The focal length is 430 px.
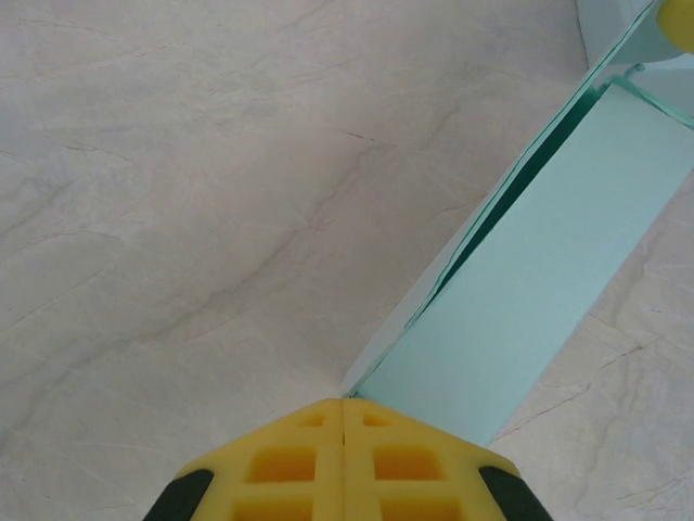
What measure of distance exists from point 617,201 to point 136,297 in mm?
240

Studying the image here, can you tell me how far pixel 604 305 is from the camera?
0.755 feet

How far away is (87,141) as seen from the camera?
0.933 feet

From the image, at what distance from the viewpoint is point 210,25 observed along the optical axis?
0.310 meters

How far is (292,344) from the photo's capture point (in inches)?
9.21

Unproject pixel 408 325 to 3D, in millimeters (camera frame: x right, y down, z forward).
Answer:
(20, 19, 126)

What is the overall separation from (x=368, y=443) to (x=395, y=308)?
0.167 meters

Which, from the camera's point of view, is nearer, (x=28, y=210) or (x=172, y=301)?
(x=172, y=301)

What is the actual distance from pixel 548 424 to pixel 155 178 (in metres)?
0.268

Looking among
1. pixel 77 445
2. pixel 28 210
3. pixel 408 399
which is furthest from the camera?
pixel 28 210

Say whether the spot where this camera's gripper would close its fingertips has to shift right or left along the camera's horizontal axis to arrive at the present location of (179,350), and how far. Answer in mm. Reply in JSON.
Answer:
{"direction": "left", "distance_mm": 91}

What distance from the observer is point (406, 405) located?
0.393ft

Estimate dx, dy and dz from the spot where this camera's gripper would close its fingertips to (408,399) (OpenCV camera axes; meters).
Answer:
(0.018, 0.004, 0.027)

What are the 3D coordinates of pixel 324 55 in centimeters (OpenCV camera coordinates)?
(-1.1, -14.3, 29.5)

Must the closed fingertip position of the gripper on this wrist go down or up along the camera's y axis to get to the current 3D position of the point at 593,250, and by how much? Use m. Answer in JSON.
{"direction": "up", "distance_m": 0.039}

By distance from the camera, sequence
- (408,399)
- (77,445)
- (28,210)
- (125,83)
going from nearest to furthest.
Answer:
(408,399)
(77,445)
(28,210)
(125,83)

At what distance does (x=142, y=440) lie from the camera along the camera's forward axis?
223 mm

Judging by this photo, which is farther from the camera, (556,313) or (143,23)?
(143,23)

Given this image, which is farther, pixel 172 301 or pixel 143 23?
pixel 143 23

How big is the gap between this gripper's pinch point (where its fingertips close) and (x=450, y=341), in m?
0.046

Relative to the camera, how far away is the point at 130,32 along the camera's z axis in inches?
12.32

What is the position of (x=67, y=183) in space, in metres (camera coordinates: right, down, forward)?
(-0.178, -0.051, 0.275)

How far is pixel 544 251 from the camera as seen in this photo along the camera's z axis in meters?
0.132

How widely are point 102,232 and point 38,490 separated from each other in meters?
0.143

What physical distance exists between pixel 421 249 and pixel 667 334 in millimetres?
137

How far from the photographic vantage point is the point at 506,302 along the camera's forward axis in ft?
0.420

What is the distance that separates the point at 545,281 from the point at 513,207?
0.025 metres
